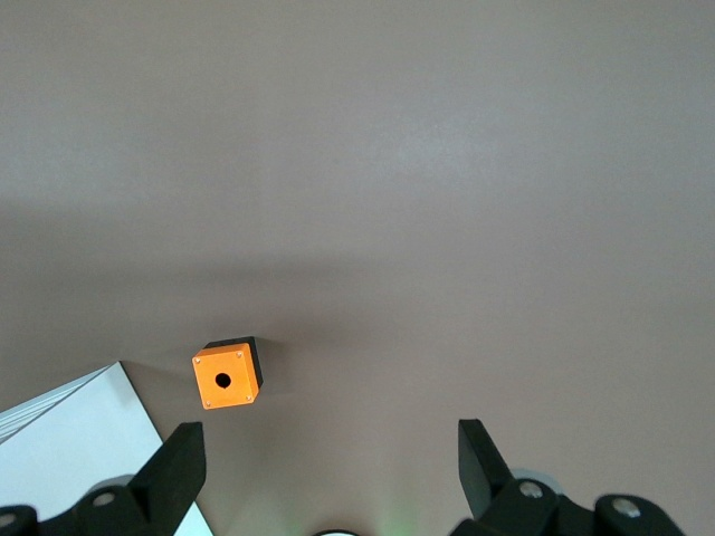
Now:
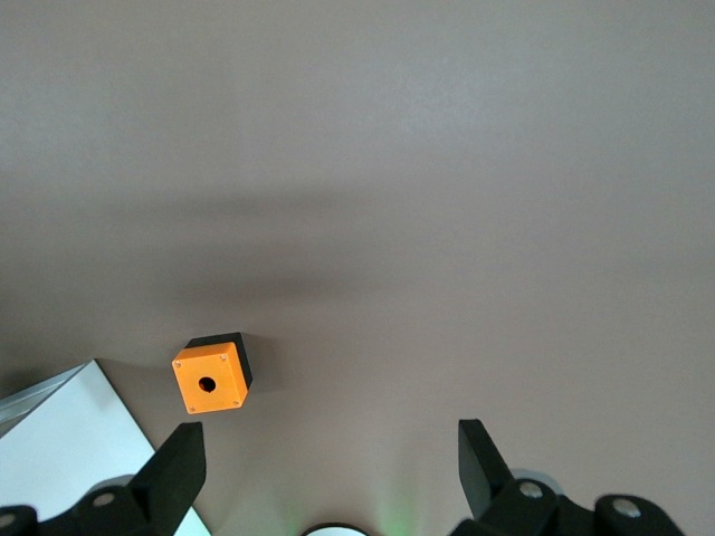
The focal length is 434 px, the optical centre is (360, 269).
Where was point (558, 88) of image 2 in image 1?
[530, 123]
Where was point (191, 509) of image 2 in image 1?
[195, 511]
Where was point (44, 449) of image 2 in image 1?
[75, 432]
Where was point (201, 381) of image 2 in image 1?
[218, 377]
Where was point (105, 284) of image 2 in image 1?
[134, 290]
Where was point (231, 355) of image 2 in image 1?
[246, 354]
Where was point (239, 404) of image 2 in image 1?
[251, 401]
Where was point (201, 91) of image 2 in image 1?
[230, 123]
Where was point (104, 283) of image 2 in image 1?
[133, 289]
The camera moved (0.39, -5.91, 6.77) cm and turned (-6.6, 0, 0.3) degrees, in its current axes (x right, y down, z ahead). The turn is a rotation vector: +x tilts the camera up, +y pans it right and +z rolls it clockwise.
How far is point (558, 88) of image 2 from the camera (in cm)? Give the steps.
Match in image 1: (530, 123)
Lens distortion: small
With the camera's turn undone = (530, 123) rotated by (6.6, 0, -0.3) degrees = (537, 64)
Shift in y = 64 − 88 = -24 px
Pixels from centre = 64 − 269 = -205 px
Depth = (focal length × move down − pixels from centre × move ahead) ÷ shift = (434 × (-5.91) − (-205) × 6.77) ÷ (-24) = (-2564.94 − (-1387.85)) ÷ (-24) = -1177.09 ÷ (-24) = 49.0 cm
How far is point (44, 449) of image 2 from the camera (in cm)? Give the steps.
Match in image 1: (75, 432)
Lens distortion: small
With the camera's turn undone = (75, 432) rotated by (6.6, 0, -0.3) degrees = (86, 379)
Shift in y = 379 − 449 = -70 px
Pixels from centre = 379 − 269 = 110 px
Depth = (focal length × move down − pixels from centre × move ahead) ÷ shift = (434 × (-5.91) − 110 × 6.77) ÷ (-70) = (-2564.94 − 744.7) ÷ (-70) = -3309.64 ÷ (-70) = 47.3 cm
